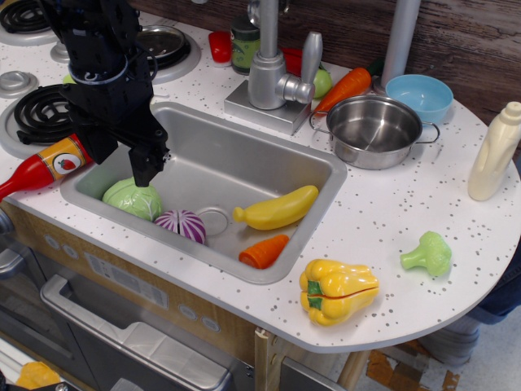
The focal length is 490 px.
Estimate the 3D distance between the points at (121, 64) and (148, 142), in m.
0.06
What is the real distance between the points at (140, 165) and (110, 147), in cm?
7.0
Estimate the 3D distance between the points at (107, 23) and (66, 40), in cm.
2.8
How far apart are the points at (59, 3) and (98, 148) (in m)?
0.17
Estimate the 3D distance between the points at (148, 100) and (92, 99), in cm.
4.5
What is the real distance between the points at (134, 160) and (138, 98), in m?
0.05
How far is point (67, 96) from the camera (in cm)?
38.5
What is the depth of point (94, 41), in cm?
31.2
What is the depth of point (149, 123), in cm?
37.2
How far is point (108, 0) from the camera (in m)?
0.29
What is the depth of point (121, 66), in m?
0.34
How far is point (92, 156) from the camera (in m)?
0.42
